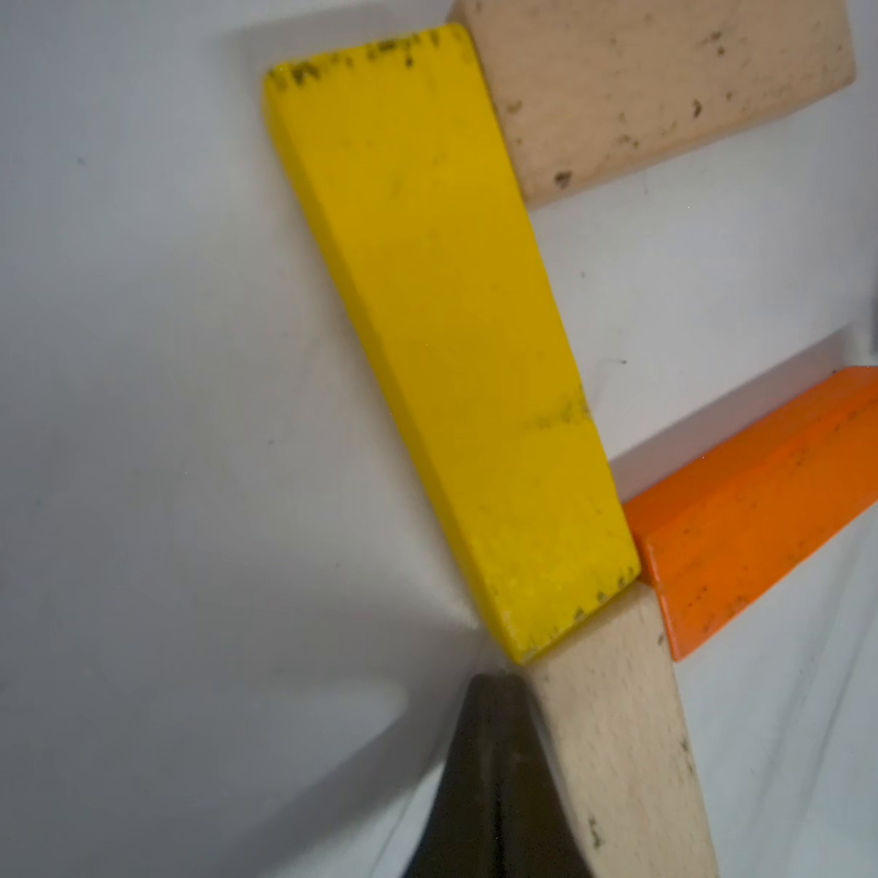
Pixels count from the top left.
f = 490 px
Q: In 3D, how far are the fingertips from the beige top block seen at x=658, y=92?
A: Looks like 10.7 cm.
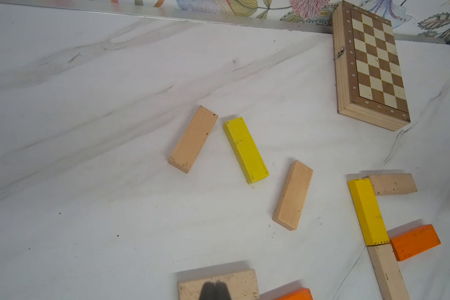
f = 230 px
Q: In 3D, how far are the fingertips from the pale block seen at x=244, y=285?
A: Looks like 17.8 cm.
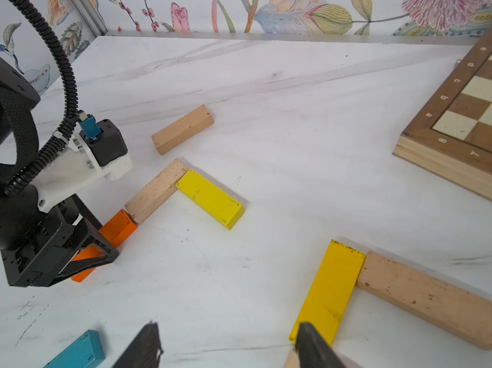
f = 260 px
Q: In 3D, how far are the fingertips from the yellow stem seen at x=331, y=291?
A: Looks like 15.3 cm.
